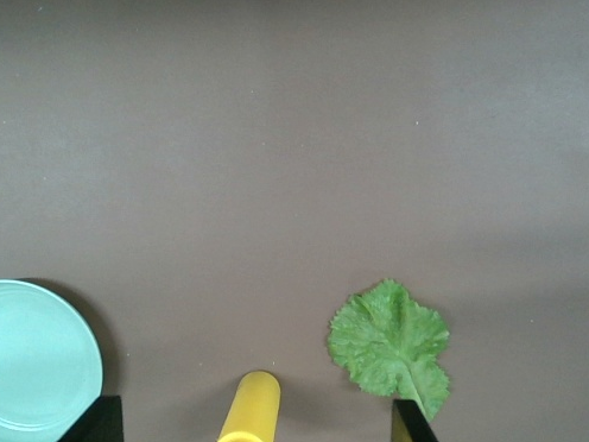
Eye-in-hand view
### If someone blew on the lettuce leaf from the side facing the middle of the photo, which way would it drift in the image, left or right?
Right

### In photo terms, if a rope tied to the lettuce leaf is pulled rightwards, does the lettuce leaf move toward the centre or away from the centre?
Away from the centre

